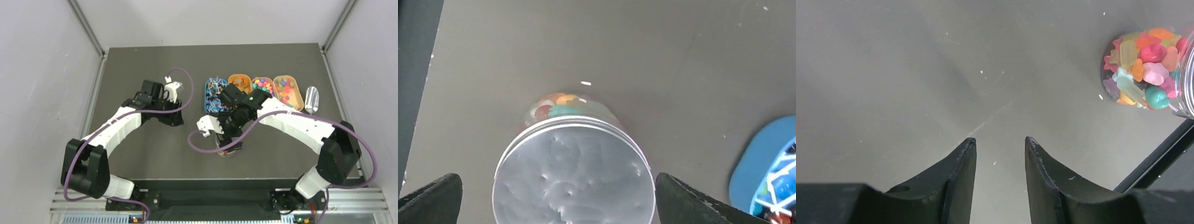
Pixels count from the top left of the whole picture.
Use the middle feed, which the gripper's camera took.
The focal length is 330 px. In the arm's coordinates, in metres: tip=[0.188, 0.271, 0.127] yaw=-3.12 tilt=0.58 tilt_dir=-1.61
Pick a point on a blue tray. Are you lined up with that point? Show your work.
Blue tray: pixel (742, 172)
Where the gripper would land: (557, 170)
Gap right in the picture ≈ 0.149 m
Gap up in the picture ≈ -0.038 m
Picture right, in the arm's axes = (cos(yaw), sin(yaw)) = (cos(-3.12), sin(-3.12)) = (-1.000, -0.022)
Picture up, in the arm's axes = (-sin(yaw), cos(yaw)) = (0.022, -1.000)
Move = gap right × picture right + gap up × picture up = 0.149 × (-1.000, -0.022) + (-0.038) × (0.022, -1.000) = (-0.150, 0.035) m
Target = tip + move = (0.188, 0.271) + (-0.150, 0.035) = (0.038, 0.306) m
Length of the move = √((-0.150)² + 0.035²) = 0.154 m
Lined up (within 0.02 m)? 0.154 ≥ 0.02, so no
